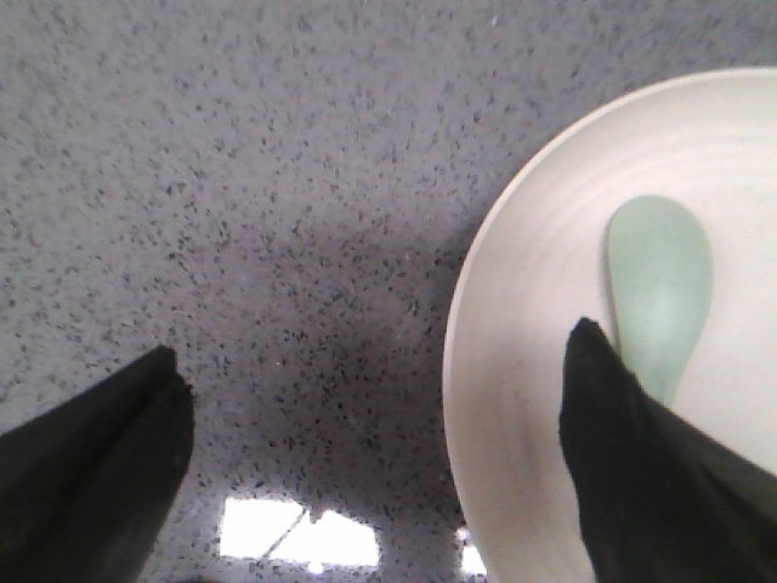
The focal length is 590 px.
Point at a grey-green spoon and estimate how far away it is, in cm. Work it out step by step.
Pixel: (659, 258)
Edge pixels: (652, 196), (674, 395)
Apparent size = sqrt((674 - 652)^2 + (395 - 196)^2) = 200 px
Actual size: about 7.1 cm
Distance from the camera = focal length * actual size / apparent size = 590 * 7.1 / 200 = 20.9 cm
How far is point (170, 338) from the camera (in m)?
0.223
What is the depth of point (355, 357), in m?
0.218
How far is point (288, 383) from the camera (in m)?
0.217
